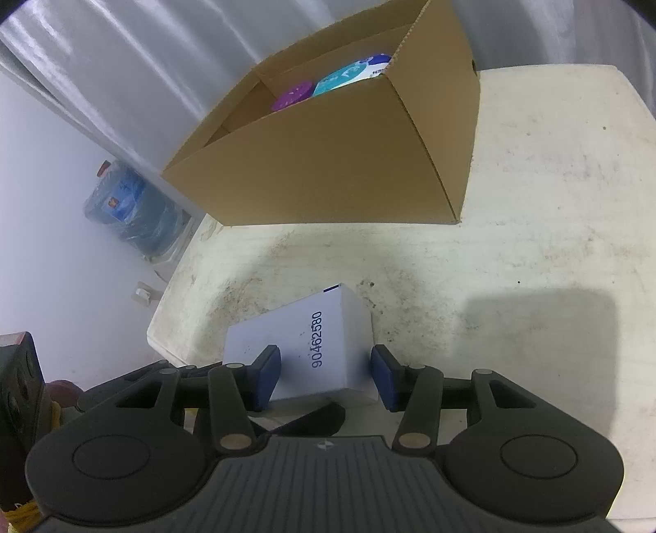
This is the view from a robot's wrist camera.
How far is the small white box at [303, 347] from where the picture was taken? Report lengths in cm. approximately 13.9 centimetres
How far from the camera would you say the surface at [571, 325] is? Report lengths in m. approximately 0.115 metres
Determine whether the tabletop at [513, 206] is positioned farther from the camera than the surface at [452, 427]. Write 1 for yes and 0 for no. 1
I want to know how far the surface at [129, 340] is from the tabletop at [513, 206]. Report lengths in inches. approximately 55.6 inches
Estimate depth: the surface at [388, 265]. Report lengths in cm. approximately 20.3 centimetres
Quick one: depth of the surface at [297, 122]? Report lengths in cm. approximately 15.8 centimetres
